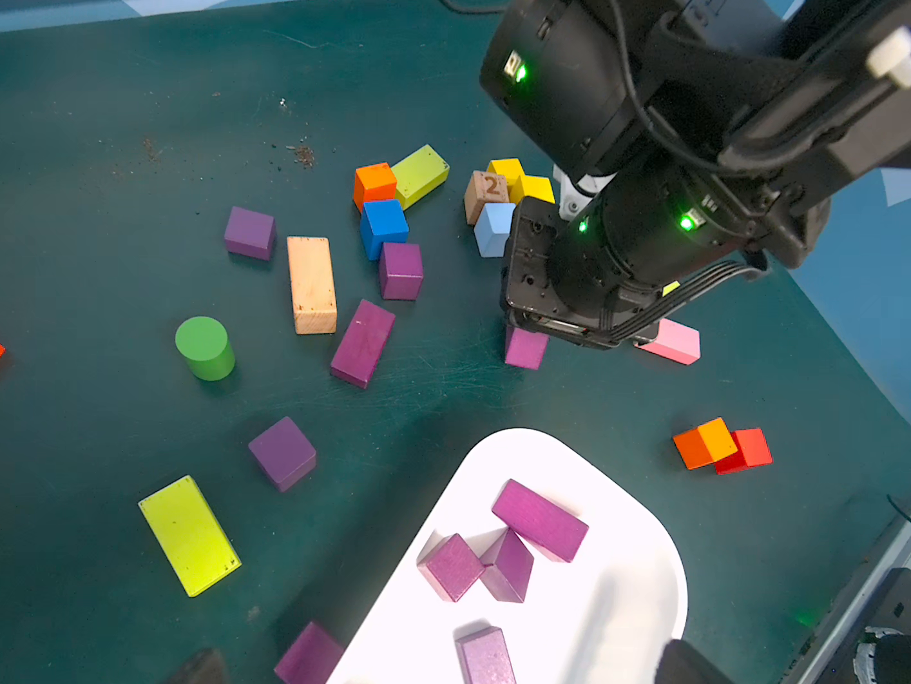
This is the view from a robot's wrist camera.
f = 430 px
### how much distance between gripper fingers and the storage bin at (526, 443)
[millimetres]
191 mm

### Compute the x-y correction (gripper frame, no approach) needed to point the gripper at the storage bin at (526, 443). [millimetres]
right: 55 mm, down: 57 mm

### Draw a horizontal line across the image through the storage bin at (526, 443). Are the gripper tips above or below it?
below

